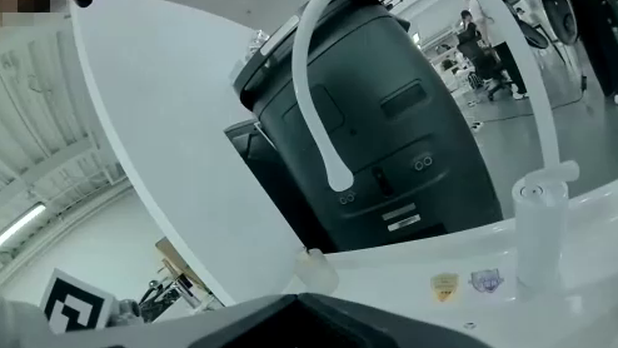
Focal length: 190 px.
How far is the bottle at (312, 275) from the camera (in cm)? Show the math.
Actual size: about 6.5 cm
Edges: (302, 283), (329, 264)
Size in pixels = sqrt((329 - 302)^2 + (283 - 264)^2) = 33 px
Distance from the camera = focal length * actual size / size in pixels = 190 * 6.5 / 33 = 37.4 cm
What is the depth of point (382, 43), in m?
0.359
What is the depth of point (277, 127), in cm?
57.1
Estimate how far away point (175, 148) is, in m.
0.374
